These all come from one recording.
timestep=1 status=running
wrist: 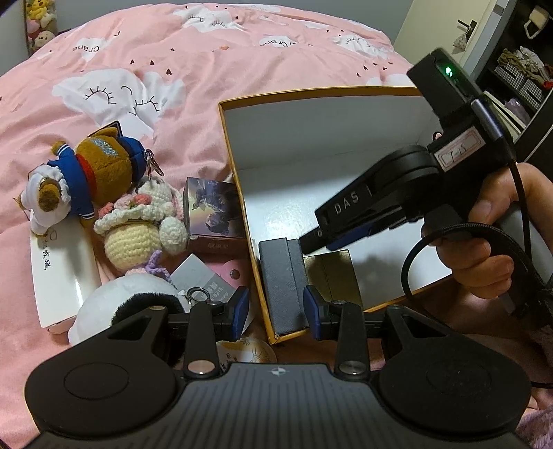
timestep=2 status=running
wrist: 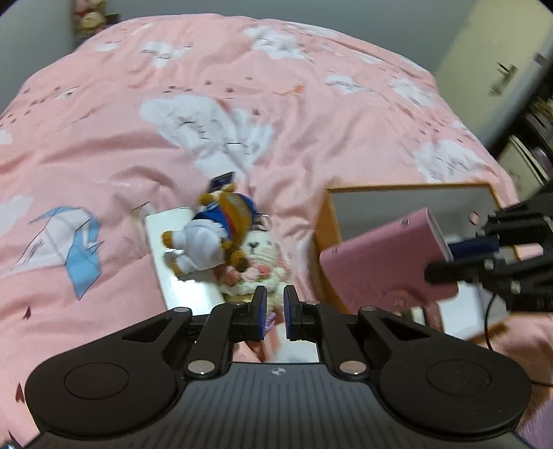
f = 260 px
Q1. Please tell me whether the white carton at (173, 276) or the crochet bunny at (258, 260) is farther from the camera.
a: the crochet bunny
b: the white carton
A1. a

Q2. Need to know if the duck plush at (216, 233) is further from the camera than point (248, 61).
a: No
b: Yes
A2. a

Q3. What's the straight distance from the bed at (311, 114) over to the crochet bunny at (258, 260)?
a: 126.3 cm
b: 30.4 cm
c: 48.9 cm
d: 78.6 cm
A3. b

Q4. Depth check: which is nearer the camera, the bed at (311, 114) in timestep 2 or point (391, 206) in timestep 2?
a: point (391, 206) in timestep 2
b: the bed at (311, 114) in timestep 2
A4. a

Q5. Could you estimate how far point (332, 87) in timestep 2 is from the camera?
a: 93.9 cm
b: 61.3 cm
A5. b

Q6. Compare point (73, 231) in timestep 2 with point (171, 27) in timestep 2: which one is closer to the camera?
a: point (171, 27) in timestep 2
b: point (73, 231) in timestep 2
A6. b

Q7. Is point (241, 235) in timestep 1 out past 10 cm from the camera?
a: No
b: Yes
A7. b

